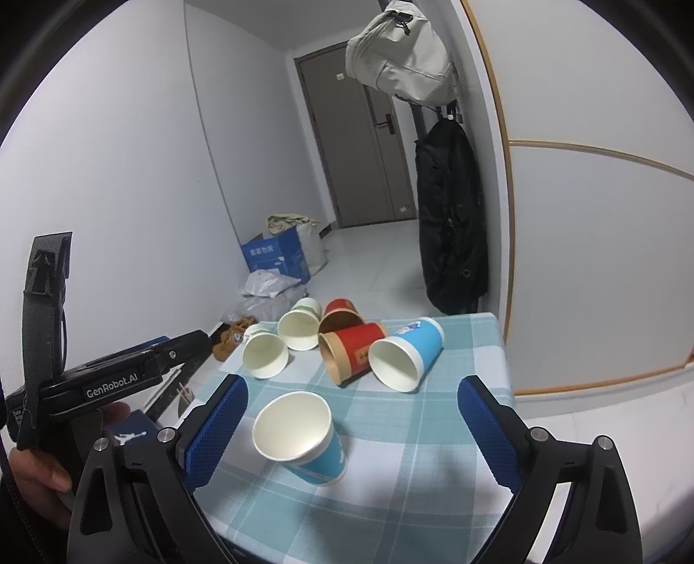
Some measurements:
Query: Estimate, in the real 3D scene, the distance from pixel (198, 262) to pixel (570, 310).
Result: Roughly 1484 mm
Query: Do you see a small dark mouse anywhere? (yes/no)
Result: No
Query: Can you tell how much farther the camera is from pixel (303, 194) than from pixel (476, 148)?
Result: Roughly 1825 mm
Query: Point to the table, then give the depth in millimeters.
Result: (434, 456), 218 mm
